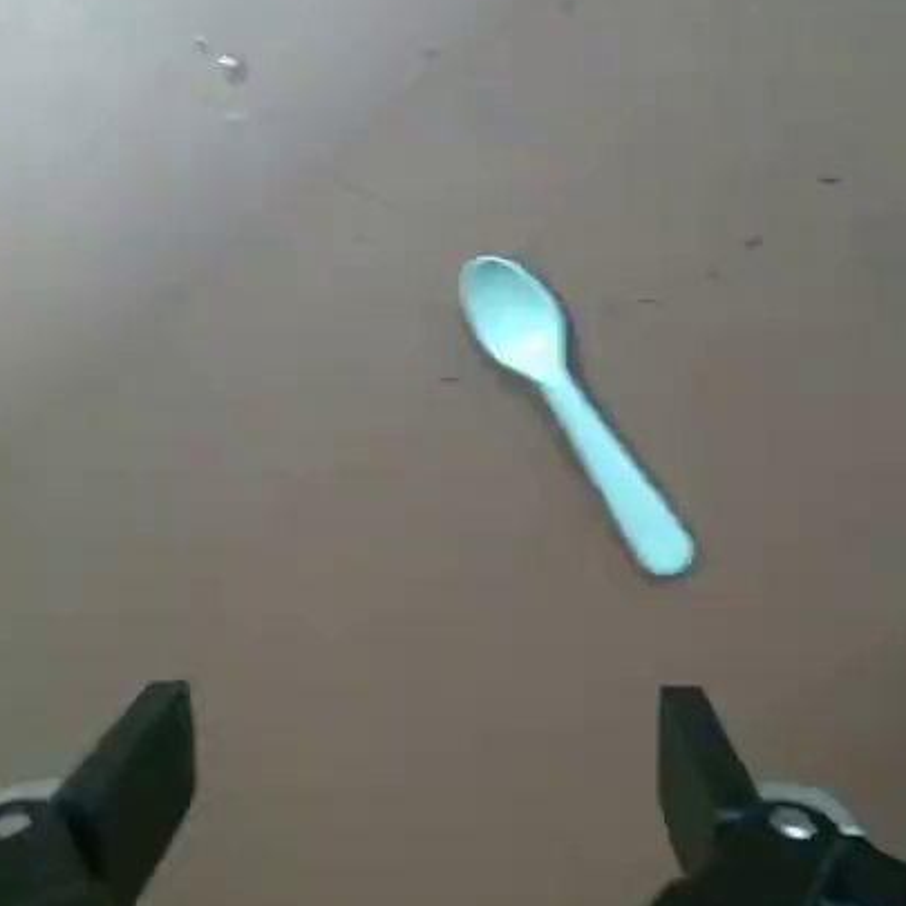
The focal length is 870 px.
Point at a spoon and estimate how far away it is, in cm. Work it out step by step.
Location: (569, 414)
Edge pixels: (473, 260), (693, 561)
Apparent size = sqrt((693 - 473)^2 + (561 - 260)^2) = 373 px
Actual size ≈ 15.7 cm
Distance from the camera = focal length * actual size / apparent size = 870 * 15.7 / 373 = 36.6 cm
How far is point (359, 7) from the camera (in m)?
0.340
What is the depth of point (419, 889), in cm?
42.4
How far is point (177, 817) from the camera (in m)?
0.135
